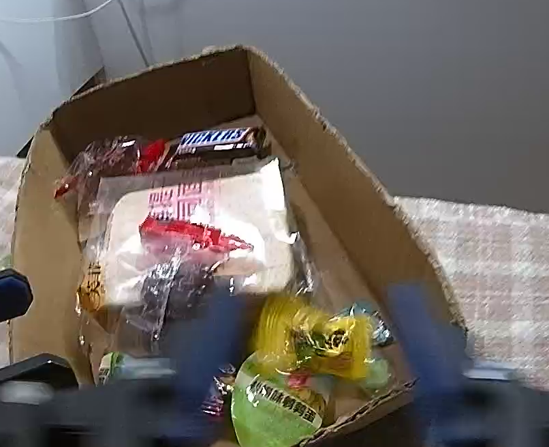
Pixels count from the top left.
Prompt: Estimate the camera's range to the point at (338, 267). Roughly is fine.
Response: 0.22 m.

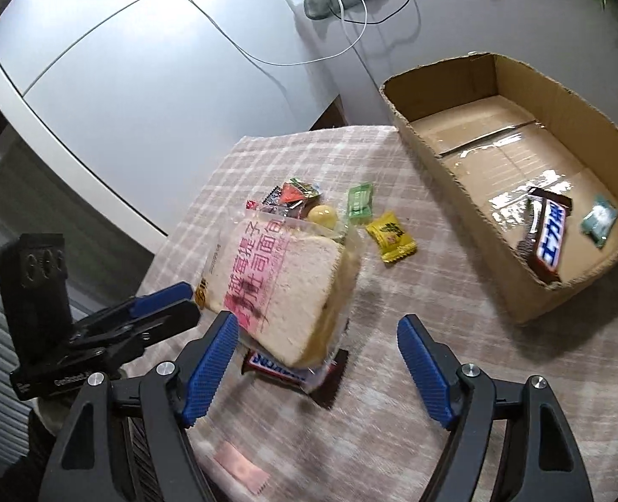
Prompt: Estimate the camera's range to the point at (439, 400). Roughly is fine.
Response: 0.06 m.

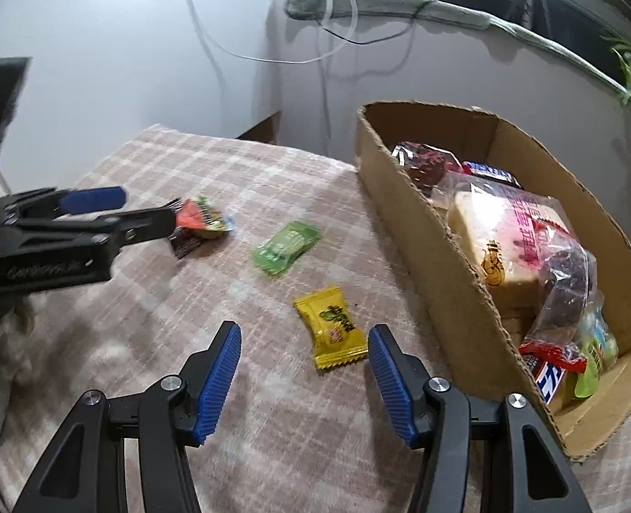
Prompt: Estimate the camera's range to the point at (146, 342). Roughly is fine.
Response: 0.14 m.

